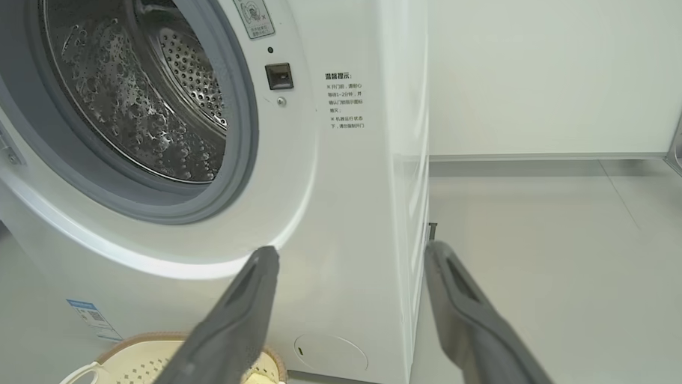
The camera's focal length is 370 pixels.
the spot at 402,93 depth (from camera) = 34 cm
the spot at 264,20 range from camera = 30 cm
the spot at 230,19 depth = 31 cm
